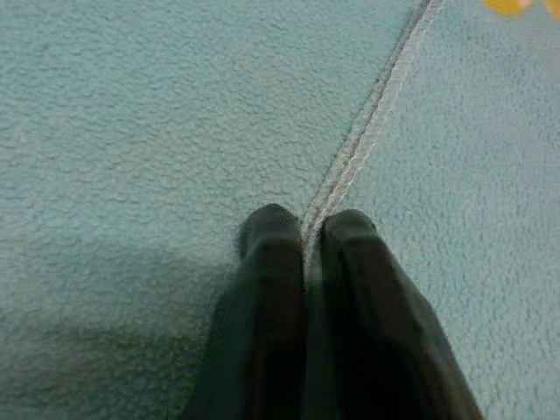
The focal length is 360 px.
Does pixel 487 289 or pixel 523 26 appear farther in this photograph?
pixel 523 26

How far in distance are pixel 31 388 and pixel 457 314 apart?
105 millimetres

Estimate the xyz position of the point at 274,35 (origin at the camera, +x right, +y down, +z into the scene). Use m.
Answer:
(-0.002, -0.056, 0.116)

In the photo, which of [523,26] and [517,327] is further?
[523,26]

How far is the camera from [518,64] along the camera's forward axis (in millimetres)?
138

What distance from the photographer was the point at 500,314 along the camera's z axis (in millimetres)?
107

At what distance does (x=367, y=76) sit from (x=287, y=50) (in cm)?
2.9

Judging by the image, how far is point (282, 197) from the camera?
103 millimetres

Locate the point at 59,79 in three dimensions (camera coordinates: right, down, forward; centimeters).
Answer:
(-6.0, -3.5, 9.7)

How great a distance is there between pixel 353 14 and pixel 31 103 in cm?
10.7

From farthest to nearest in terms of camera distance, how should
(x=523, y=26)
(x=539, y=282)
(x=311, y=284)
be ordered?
(x=523, y=26)
(x=539, y=282)
(x=311, y=284)

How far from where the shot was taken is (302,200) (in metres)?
0.103

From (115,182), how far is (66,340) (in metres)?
0.038

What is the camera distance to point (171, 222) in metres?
0.092

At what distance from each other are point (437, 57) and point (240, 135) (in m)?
0.083

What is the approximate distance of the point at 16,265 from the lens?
7.8cm

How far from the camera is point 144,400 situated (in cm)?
7.5

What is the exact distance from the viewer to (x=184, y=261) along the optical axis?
89 millimetres

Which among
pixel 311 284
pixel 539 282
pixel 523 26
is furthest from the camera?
pixel 523 26

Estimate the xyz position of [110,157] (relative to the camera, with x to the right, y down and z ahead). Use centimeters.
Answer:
(-4.4, -1.3, 9.3)

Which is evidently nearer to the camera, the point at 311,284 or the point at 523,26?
the point at 311,284

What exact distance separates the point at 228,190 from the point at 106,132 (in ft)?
0.117

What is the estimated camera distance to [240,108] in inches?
4.17
